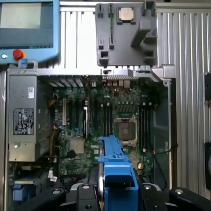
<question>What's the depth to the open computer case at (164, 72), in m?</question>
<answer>about 0.427 m</answer>
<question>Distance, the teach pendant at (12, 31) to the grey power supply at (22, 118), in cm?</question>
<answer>about 32.6 cm</answer>
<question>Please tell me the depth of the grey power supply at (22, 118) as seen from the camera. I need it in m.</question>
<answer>about 0.410 m</answer>
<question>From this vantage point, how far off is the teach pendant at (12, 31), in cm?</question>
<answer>about 55.3 cm</answer>
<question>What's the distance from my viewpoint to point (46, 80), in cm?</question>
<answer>about 45.8 cm</answer>
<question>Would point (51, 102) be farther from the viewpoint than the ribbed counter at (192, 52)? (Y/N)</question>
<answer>N</answer>
